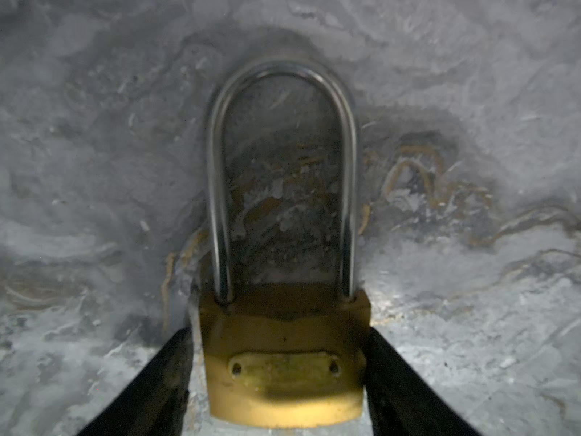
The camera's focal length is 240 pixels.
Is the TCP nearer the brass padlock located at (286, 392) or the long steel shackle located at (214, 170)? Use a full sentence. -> For the brass padlock located at (286, 392) versus the long steel shackle located at (214, 170), the item nearer the tool tip is the brass padlock.
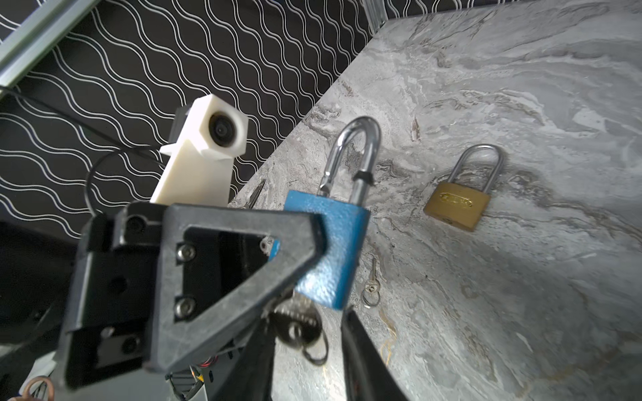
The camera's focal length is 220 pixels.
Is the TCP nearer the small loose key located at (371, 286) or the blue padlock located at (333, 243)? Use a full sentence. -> For the small loose key located at (371, 286) versus the blue padlock located at (333, 243), the item nearer the tool tip is the blue padlock.
